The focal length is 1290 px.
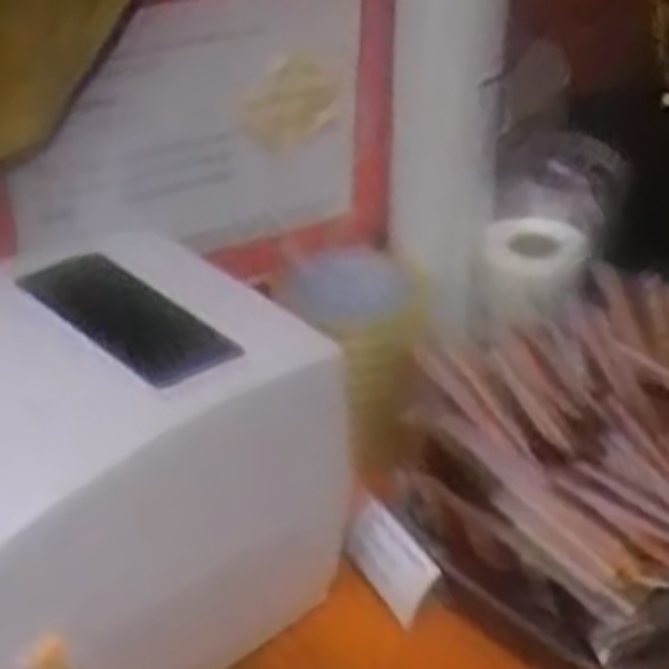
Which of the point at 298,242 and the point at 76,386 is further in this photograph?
the point at 298,242

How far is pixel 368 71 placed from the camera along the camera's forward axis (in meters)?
0.796

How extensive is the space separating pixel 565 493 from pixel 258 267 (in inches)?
11.15

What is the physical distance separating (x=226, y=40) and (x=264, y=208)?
12.6 cm

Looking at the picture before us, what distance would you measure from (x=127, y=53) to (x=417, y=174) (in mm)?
198

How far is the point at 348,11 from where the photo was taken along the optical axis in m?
0.776

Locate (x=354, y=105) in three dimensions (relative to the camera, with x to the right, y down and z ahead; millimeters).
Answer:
(13, -142, 809)

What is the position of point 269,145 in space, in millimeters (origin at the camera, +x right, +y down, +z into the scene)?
(-39, -115, 792)

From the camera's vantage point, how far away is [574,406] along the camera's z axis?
654mm

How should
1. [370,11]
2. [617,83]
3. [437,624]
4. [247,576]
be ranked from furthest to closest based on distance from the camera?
[617,83], [370,11], [437,624], [247,576]

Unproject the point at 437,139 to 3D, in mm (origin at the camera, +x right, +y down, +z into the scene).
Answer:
(62, -117, 779)

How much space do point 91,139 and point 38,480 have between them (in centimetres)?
20.6

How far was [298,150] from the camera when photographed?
31.91 inches

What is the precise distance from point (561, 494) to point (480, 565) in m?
0.085

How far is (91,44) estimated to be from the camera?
2.094 ft

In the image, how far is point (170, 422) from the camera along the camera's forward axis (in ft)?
2.002

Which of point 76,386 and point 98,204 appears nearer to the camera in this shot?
point 76,386

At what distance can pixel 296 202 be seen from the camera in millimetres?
844

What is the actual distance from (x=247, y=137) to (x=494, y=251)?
0.171 metres

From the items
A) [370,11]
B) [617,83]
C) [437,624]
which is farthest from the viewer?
[617,83]

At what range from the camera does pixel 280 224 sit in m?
0.843

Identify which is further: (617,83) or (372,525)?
(617,83)

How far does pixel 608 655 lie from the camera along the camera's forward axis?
0.604m
